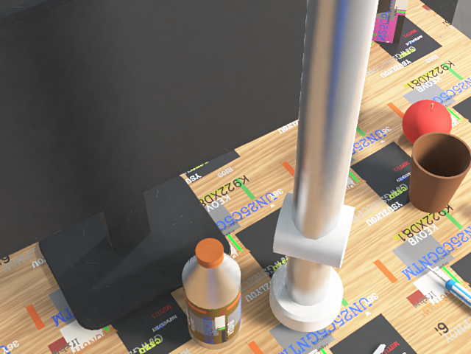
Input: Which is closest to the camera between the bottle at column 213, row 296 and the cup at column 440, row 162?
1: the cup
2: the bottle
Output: 2: the bottle
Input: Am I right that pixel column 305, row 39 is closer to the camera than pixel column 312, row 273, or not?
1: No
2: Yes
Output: 2: Yes
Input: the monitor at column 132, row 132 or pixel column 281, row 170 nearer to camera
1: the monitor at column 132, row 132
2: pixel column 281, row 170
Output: 1: the monitor at column 132, row 132
